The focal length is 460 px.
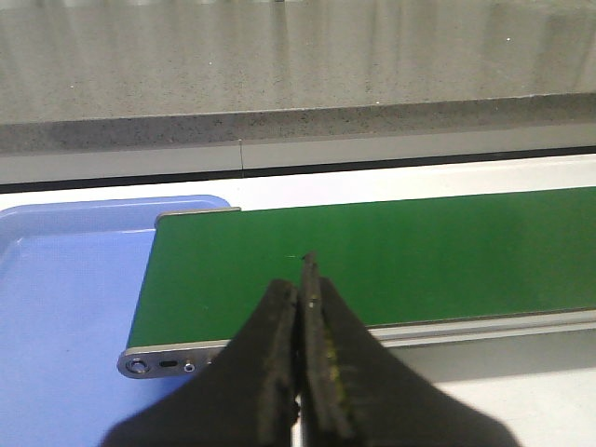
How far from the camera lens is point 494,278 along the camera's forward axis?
355 millimetres

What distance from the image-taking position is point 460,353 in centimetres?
38.5

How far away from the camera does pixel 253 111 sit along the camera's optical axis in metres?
0.558

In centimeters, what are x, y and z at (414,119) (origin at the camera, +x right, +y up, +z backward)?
(14.9, 10.7, -58.8)

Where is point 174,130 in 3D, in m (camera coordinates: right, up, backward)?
(-0.152, 0.088, -0.562)

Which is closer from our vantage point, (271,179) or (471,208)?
(471,208)

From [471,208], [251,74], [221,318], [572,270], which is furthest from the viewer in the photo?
[251,74]

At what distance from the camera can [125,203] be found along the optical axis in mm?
507

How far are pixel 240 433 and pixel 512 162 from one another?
645mm

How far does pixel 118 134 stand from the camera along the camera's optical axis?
0.556 meters

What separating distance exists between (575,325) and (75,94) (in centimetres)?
60.8

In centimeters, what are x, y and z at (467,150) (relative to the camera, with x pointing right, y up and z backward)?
(23.4, 7.2, -63.4)

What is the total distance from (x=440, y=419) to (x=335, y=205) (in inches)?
15.03

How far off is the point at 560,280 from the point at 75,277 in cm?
43.3

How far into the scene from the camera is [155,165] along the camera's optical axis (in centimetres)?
59.5

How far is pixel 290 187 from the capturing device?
0.594m

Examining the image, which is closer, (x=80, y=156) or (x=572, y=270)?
(x=572, y=270)

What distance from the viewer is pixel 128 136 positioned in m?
0.559

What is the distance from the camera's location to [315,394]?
0.251ft

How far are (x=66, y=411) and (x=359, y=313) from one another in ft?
0.744

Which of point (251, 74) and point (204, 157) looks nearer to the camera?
point (204, 157)

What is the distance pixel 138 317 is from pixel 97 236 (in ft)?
0.695

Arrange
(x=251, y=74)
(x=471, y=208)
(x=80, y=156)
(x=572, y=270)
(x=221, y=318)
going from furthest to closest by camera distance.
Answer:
(x=251, y=74), (x=80, y=156), (x=471, y=208), (x=572, y=270), (x=221, y=318)
